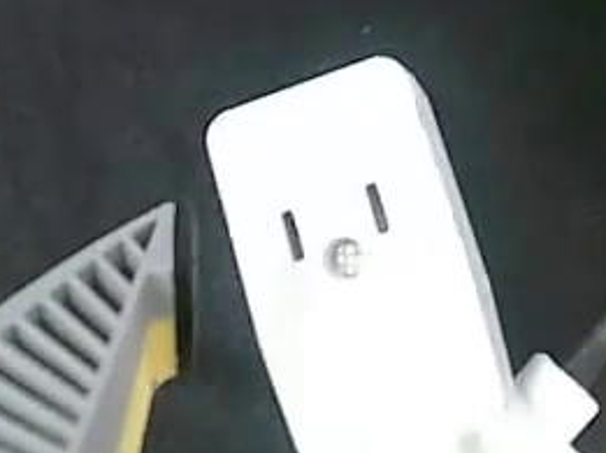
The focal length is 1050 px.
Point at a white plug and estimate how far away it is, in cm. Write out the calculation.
Pixel: (347, 221)
Edges: (255, 332), (480, 257)
Size in pixels = sqrt((480 - 255)**2 + (332 - 257)**2) = 237 px
Actual size ~ 3.1 cm
Depth = focal length * actual size / size in pixels = 1050 * 3.1 / 237 = 13.7 cm
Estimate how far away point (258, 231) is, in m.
0.138
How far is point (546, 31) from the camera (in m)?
0.161
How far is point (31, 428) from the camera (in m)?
0.091
